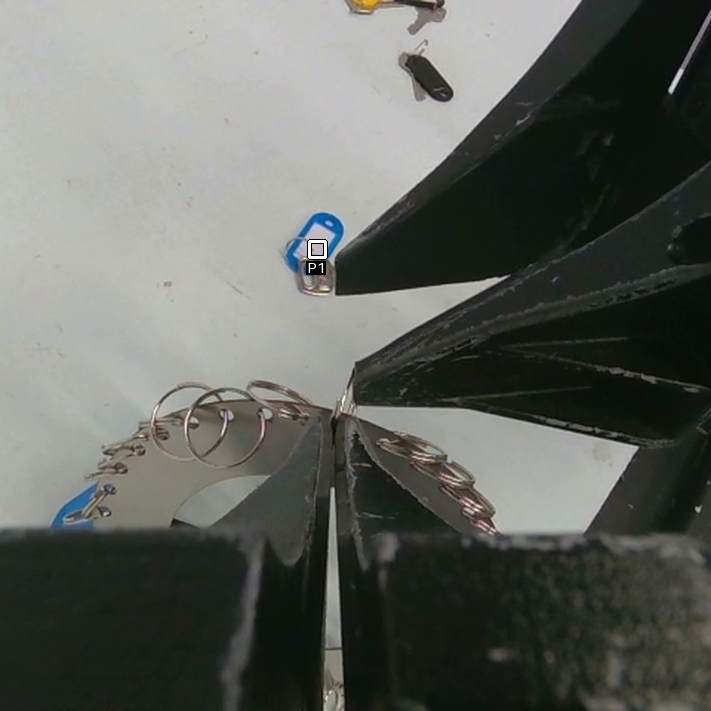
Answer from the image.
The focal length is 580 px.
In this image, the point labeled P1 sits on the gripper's left.
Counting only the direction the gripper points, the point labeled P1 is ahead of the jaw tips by 187 mm.
